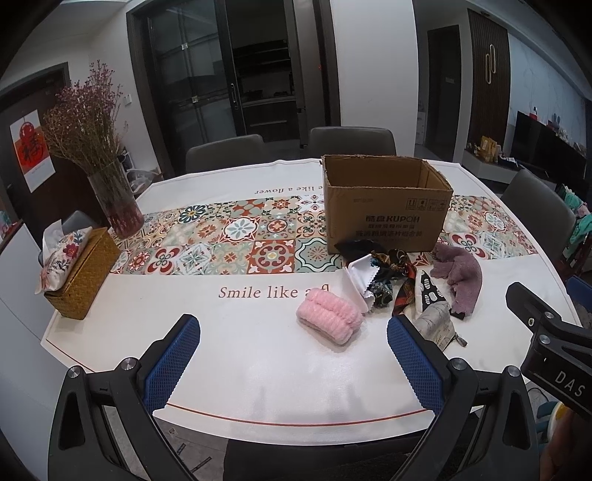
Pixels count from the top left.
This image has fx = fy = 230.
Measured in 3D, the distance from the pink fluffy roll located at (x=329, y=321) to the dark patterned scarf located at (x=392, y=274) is 14.2 centimetres.
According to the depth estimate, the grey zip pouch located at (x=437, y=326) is 26.1 centimetres from the camera.
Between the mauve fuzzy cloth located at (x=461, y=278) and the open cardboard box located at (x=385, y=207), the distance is 19.4 centimetres.
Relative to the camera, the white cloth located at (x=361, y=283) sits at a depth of 33.5 centimetres.
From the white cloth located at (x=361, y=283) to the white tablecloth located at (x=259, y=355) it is 19.0 centimetres.
